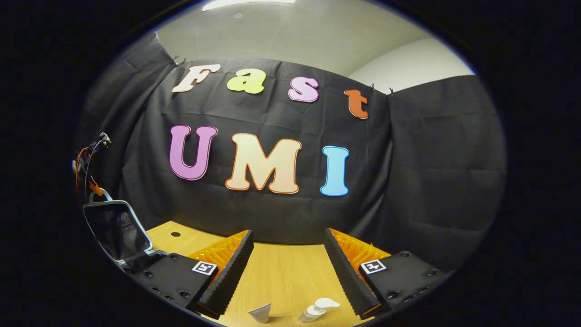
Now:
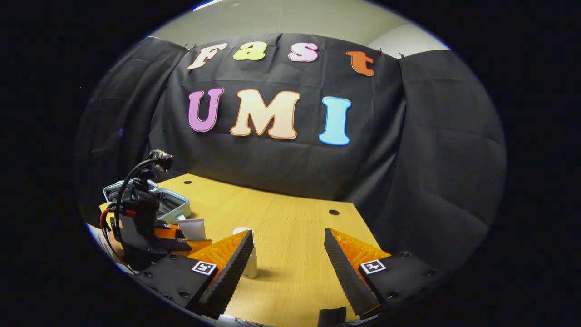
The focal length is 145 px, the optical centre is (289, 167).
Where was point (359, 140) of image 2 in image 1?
[356, 188]
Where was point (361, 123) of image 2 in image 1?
[357, 172]
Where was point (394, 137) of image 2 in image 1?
[383, 180]
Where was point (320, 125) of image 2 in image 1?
[321, 178]
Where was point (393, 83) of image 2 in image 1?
[383, 125]
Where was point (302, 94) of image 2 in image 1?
[302, 143]
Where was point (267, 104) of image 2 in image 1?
[266, 154]
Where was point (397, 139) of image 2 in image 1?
[385, 180]
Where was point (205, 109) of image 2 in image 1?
[193, 152]
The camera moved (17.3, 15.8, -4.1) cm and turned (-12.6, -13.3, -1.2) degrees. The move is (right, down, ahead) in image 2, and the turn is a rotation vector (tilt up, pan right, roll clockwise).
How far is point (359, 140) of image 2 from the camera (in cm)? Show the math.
Same point in image 1: (356, 188)
Lens distortion: too large to triangulate
Estimated depth ≈ 73.0 cm
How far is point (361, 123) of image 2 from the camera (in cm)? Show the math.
Same point in image 1: (357, 172)
Lens distortion: too large to triangulate
Estimated depth ≈ 71.8 cm
